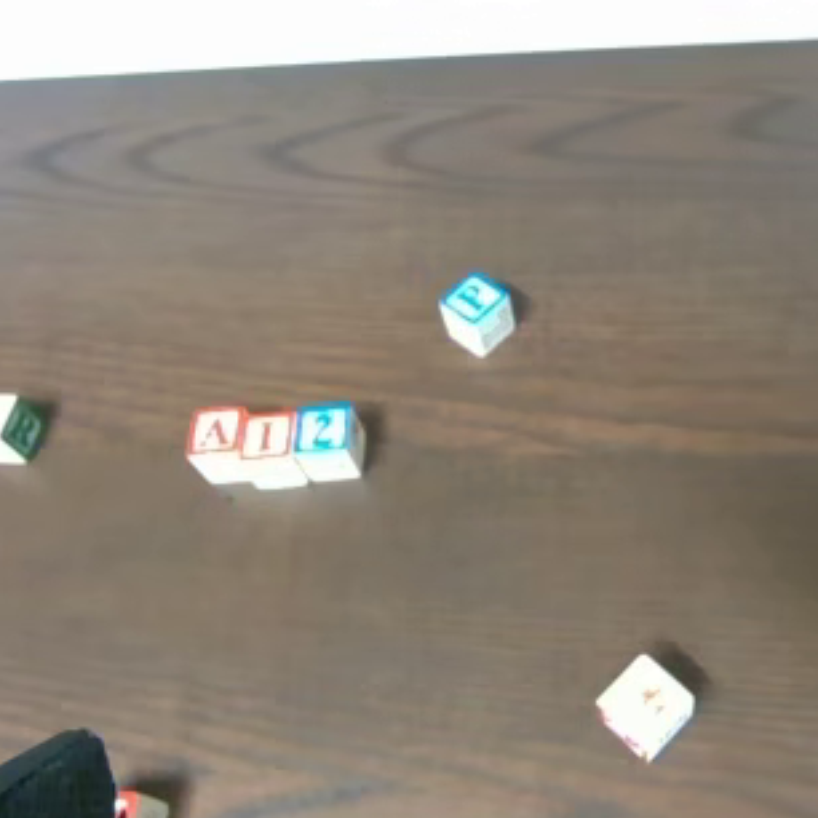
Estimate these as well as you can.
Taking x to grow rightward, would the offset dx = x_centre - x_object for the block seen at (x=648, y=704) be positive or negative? Negative.
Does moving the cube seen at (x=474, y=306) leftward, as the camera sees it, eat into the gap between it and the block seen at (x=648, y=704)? No.
